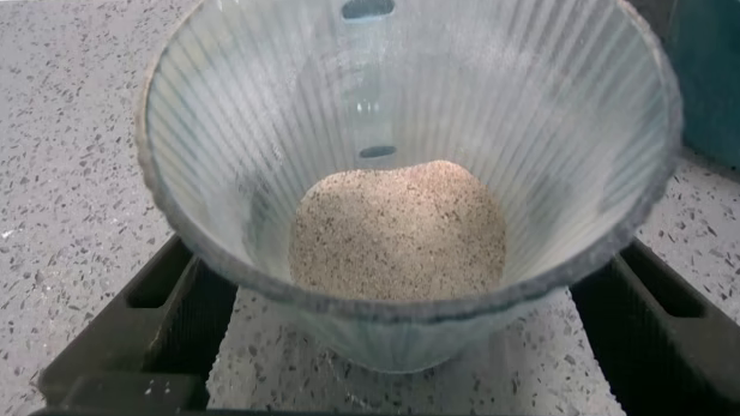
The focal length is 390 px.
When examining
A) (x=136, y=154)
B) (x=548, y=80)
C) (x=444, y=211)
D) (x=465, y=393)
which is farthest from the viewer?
(x=136, y=154)

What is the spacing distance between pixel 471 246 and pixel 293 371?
83mm

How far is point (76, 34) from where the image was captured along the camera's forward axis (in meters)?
0.251

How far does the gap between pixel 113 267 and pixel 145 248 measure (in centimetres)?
1.5

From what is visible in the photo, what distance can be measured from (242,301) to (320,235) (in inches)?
1.61

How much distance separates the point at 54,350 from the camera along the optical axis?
148 mm

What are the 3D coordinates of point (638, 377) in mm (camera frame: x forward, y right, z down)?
(78, 54, 34)

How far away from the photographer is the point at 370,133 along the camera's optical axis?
0.157 metres

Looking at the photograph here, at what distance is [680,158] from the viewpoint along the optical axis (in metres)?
0.177

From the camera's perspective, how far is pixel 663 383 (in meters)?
0.071

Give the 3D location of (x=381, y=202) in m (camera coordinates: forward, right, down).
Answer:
(0.165, 0.005, -0.003)

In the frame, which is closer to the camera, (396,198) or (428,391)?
(428,391)

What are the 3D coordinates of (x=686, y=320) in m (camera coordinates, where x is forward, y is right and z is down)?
(0.074, 0.060, 0.021)

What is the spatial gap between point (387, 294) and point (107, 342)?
97 mm

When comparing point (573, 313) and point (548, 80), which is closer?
point (548, 80)

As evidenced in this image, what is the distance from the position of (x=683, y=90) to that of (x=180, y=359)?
0.645ft

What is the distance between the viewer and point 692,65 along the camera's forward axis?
0.145m

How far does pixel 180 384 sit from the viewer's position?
0.060 metres

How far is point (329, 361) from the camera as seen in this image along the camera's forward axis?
0.142 m

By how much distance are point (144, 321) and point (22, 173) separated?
187 millimetres

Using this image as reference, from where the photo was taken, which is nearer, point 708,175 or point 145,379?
point 145,379

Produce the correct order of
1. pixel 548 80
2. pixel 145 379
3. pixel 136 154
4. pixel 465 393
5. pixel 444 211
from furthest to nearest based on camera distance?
pixel 136 154, pixel 444 211, pixel 465 393, pixel 548 80, pixel 145 379

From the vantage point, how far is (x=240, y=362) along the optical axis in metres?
0.143
